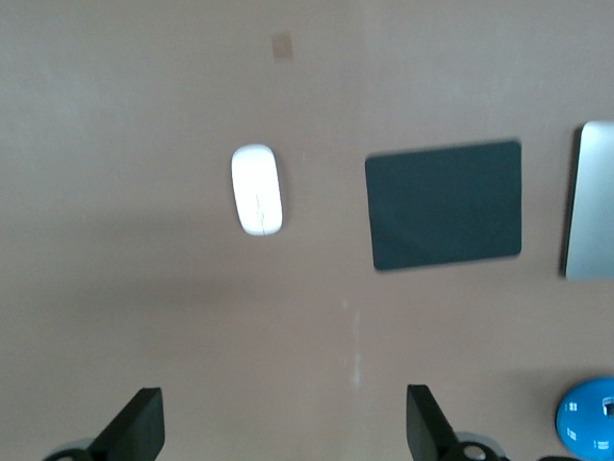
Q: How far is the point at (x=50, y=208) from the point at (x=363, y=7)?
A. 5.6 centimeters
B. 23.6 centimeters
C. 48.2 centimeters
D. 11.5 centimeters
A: C
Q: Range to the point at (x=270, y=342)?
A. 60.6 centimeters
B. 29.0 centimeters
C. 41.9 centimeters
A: A
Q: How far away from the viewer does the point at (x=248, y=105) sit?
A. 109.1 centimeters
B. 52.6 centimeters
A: B
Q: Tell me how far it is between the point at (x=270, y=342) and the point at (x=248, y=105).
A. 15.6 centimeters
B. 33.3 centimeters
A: B
